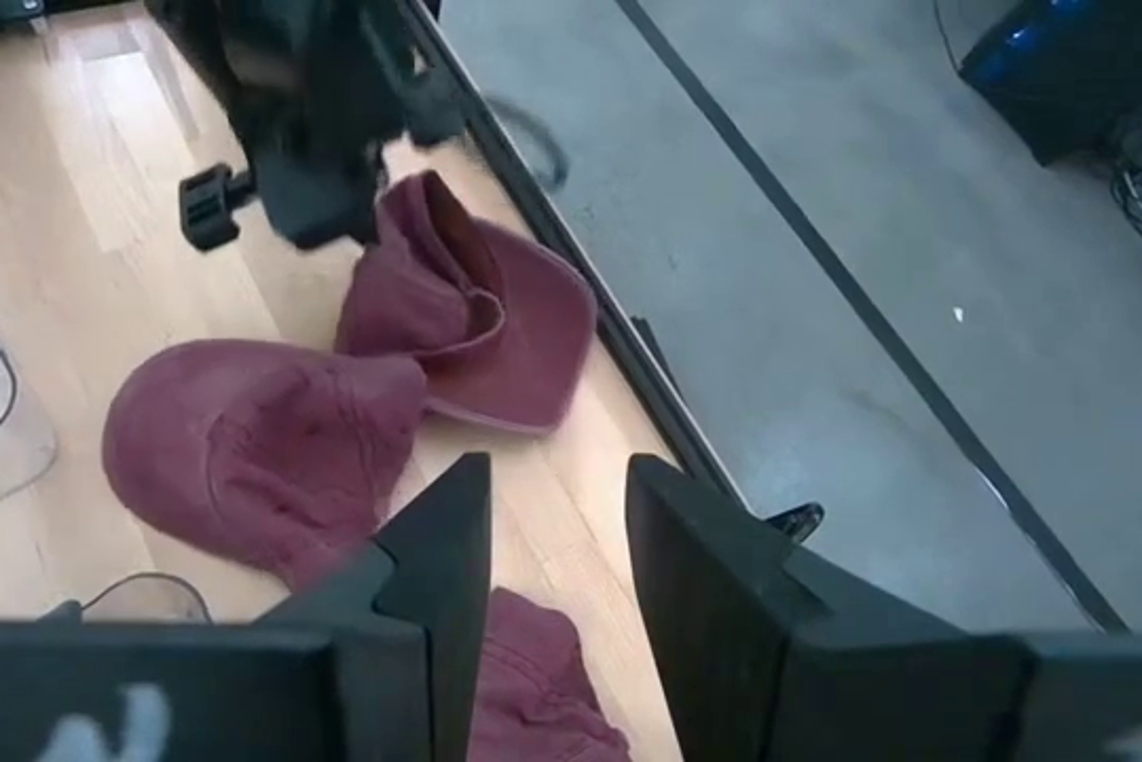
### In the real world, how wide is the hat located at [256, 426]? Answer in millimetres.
Approximately 199 millimetres.

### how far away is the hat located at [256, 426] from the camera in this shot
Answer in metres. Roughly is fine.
Approximately 0.43 metres.

